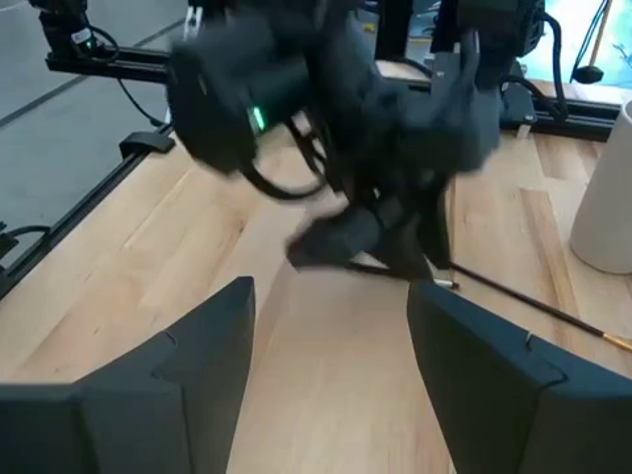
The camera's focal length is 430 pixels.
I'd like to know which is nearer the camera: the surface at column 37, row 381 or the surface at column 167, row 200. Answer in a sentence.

It looks like the surface at column 37, row 381 is nearer.

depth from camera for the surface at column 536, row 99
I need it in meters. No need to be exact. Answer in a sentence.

The surface at column 536, row 99 sits about 0.55 m away.

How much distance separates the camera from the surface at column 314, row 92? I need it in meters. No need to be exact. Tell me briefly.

About 0.25 m from the camera.

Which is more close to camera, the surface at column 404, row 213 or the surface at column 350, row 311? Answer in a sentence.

The surface at column 404, row 213 is in front.

